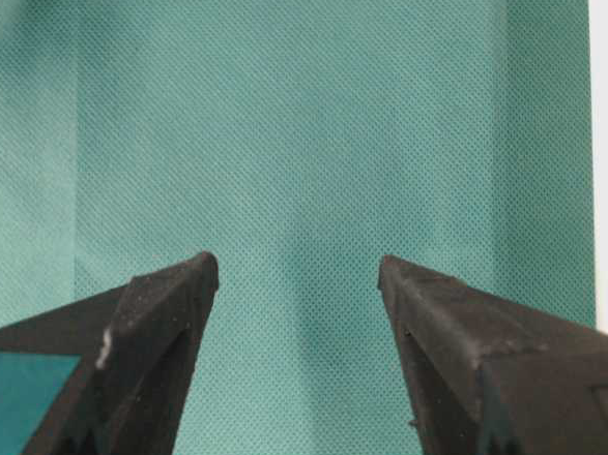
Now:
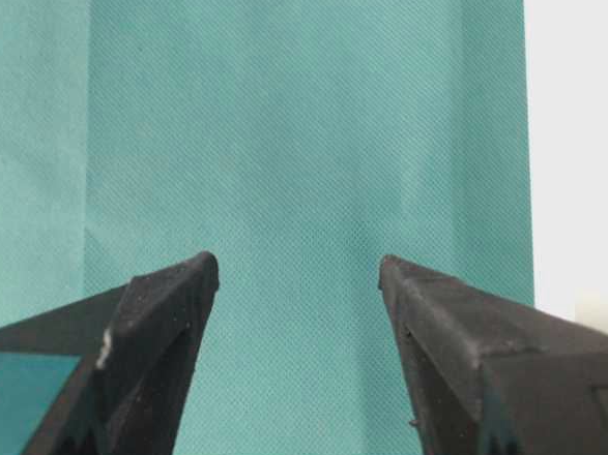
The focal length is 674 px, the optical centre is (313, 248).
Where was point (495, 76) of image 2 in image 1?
[543, 83]
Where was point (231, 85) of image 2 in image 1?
[241, 93]
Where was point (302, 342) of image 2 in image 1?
[321, 389]
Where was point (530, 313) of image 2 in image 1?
on the gripper
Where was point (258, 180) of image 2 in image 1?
[271, 203]
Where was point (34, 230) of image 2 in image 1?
[17, 259]
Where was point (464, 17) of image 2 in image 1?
[509, 13]
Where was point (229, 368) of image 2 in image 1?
[238, 418]
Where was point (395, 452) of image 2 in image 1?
out of view
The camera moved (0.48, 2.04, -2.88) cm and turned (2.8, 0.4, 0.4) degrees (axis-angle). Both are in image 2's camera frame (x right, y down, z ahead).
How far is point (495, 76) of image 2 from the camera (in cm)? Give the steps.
Same point in image 1: (543, 83)
Lens distortion: small
With the camera's turn undone = (543, 83) rotated by (-2.8, -0.4, -0.4) degrees = (534, 116)
Shift in y = 116 − 76 = 40 px
Pixels from centre = 116 − 248 = -132 px
Depth = (focal length × move down − pixels from centre × move ahead) ÷ shift = (674 × 2.04 − (-132) × (-2.88)) ÷ 40 = (1374.96 − 380.16) ÷ 40 = 994.8 ÷ 40 = 24.9 cm
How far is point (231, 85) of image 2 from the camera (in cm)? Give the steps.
Same point in image 1: (241, 93)
Lens distortion: small
With the camera's turn undone = (241, 93) rotated by (-2.8, -0.4, -0.4) degrees = (236, 128)
Shift in y = 128 − 85 = 43 px
Pixels from centre = 128 − 248 = -120 px
Depth = (focal length × move down − pixels from centre × move ahead) ÷ shift = (674 × 2.04 − (-120) × (-2.88)) ÷ 43 = (1374.96 − 345.6) ÷ 43 = 1029.36 ÷ 43 = 23.9 cm
